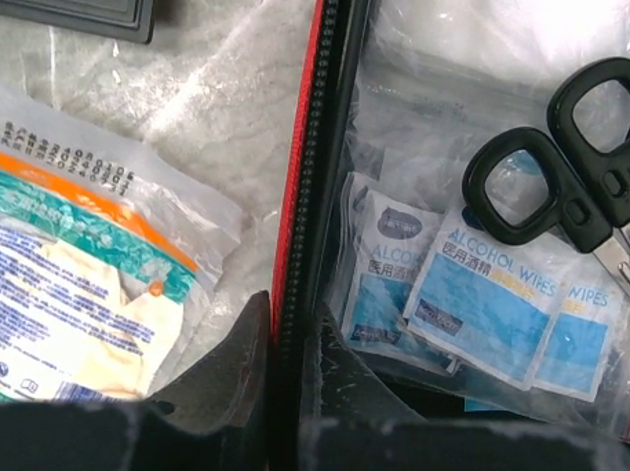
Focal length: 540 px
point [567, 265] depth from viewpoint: 168 mm
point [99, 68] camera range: 183 mm
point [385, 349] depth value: 165 mm
